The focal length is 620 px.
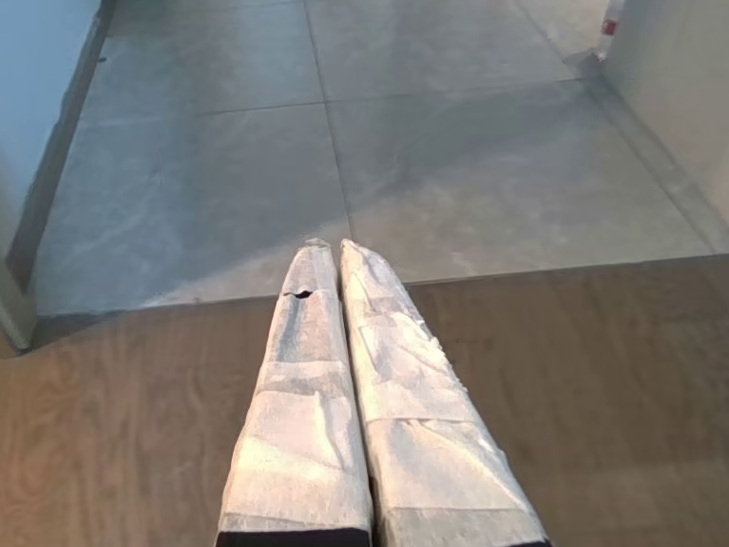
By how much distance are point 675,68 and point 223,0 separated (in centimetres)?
128.3

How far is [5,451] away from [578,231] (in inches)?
39.83

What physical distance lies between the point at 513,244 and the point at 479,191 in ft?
0.506

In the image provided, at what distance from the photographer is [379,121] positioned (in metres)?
1.410

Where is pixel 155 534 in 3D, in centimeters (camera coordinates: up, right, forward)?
(-33.0, -26.4, 73.3)

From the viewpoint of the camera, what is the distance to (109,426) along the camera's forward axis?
2.734 ft

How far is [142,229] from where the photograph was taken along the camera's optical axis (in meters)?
1.131

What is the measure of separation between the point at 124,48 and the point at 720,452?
1.641 metres

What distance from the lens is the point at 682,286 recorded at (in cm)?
107.2

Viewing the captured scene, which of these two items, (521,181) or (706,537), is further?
(521,181)

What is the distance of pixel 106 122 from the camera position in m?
1.398

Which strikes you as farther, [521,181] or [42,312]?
[521,181]

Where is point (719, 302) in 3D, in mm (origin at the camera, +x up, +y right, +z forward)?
(-47, 556, 1051)

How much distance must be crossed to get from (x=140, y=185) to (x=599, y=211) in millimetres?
895

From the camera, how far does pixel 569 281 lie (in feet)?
3.525

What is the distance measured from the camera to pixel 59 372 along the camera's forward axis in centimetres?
89.3

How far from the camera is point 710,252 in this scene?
1133 millimetres

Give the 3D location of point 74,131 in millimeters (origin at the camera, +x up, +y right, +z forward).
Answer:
(333, -680, 1369)

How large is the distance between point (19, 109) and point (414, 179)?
2.555 ft

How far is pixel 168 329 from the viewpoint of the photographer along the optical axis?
0.965 meters

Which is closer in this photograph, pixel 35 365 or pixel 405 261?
pixel 35 365

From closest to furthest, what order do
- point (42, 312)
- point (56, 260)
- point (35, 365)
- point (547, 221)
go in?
point (35, 365) → point (42, 312) → point (56, 260) → point (547, 221)

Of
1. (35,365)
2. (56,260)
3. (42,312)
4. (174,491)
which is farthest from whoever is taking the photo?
(56,260)
